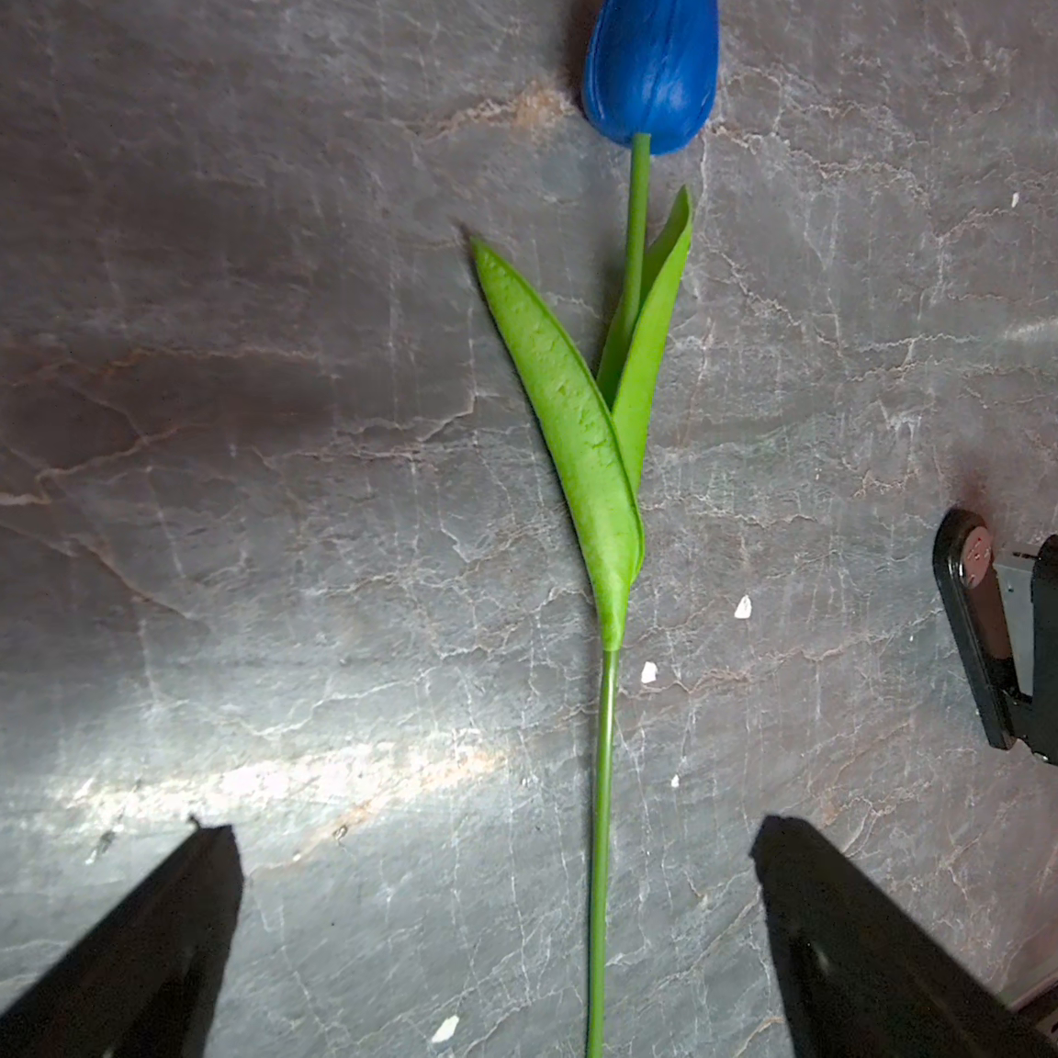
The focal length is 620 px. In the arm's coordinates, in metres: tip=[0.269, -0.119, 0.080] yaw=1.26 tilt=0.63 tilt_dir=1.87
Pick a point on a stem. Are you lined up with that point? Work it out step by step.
Stem: pixel (608, 680)
Where the gripper would land if lowered straight down: (356, 685)
Gap right in the picture ≈ 0.078 m
Gap up in the picture ≈ -0.013 m
Picture right, in the arm's axes = (cos(yaw), sin(yaw)) = (cos(1.26), sin(1.26)) = (0.306, 0.952)
Picture up, in the arm's axes = (-sin(yaw), cos(yaw)) = (-0.952, 0.306)
Move = gap right × picture right + gap up × picture up = 0.078 × (0.306, 0.952) + (-0.013) × (-0.952, 0.306) = (0.036, 0.070) m
Target = tip + move = (0.269, -0.119) + (0.036, 0.070) = (0.305, -0.049) m
Length of the move = √(0.036² + 0.070²) = 0.079 m
Lined up (within 0.02 m)? 0.079 ≥ 0.02, so no
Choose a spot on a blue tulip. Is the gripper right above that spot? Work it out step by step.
Blue tulip: pixel (657, 34)
Where the gripper would land if lowered straight down: (356, 685)
Gap right in the picture ≈ 0.068 m
Gap up in the picture ≈ 0.147 m
Picture right, in the arm's axes = (cos(yaw), sin(yaw)) = (cos(1.26), sin(1.26)) = (0.306, 0.952)
Picture up, in the arm's axes = (-sin(yaw), cos(yaw)) = (-0.952, 0.306)
Move = gap right × picture right + gap up × picture up = 0.068 × (0.306, 0.952) + 0.147 × (-0.952, 0.306) = (-0.119, 0.110) m
Target = tip + move = (0.269, -0.119) + (-0.119, 0.110) = (0.150, -0.009) m
Length of the move = √((-0.119)² + 0.110²) = 0.162 m
Lined up (within 0.02 m)? 0.162 ≥ 0.02, so no
